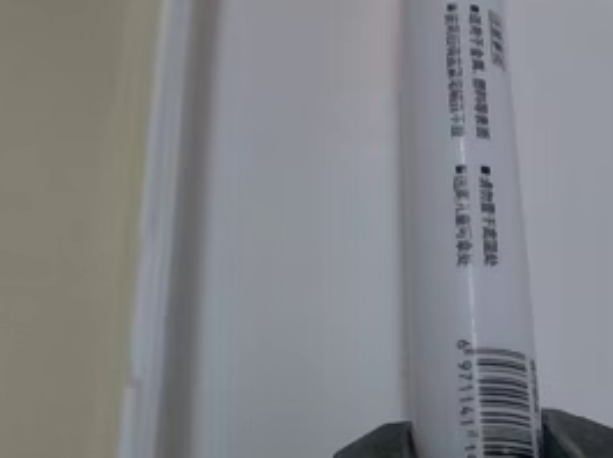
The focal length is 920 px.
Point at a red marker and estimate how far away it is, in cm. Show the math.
Position in the image: (475, 392)
Opposite edges: (408, 278), (525, 269)
Size in the image = sqrt((525 - 408)^2 + (278 - 269)^2) = 117 px
True size: about 1.3 cm
Distance = focal length * true size / size in the image = 920 * 1.3 / 117 = 10.2 cm
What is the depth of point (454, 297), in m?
0.101
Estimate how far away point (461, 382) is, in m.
0.095
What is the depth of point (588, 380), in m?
0.129
